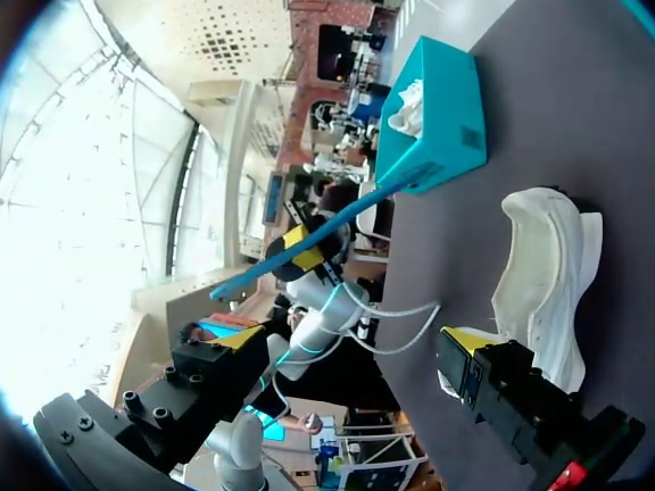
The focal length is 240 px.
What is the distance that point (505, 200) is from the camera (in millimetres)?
174

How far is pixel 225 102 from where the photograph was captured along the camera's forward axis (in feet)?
19.287

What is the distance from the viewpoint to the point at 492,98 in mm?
313

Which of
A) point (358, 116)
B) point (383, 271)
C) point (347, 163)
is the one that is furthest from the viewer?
point (347, 163)

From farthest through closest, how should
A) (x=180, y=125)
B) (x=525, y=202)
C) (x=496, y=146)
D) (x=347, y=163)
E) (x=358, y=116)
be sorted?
(x=180, y=125) > (x=347, y=163) > (x=358, y=116) > (x=496, y=146) > (x=525, y=202)

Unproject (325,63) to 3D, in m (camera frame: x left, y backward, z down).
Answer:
(0.195, -5.072, -4.886)

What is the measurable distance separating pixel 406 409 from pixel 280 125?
730.2cm

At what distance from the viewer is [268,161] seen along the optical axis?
7059 millimetres

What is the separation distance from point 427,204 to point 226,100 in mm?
7480

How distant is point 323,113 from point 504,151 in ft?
19.339

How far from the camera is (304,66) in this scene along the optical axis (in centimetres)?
519.1

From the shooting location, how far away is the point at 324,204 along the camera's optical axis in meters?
2.079

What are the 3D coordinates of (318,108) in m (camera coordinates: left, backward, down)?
(0.296, -5.398, -3.481)

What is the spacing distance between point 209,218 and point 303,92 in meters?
4.764

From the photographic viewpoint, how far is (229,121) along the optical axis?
19.785 ft

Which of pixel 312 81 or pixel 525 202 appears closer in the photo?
pixel 525 202

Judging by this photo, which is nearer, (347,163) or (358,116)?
(358,116)

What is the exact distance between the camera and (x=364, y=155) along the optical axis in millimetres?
5052

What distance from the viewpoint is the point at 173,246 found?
6415 mm

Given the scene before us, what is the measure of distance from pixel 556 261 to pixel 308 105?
22.922 ft

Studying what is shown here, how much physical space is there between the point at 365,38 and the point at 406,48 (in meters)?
2.373

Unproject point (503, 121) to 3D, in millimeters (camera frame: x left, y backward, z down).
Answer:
(-301, -293, -222)

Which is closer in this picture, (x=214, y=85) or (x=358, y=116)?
(x=358, y=116)
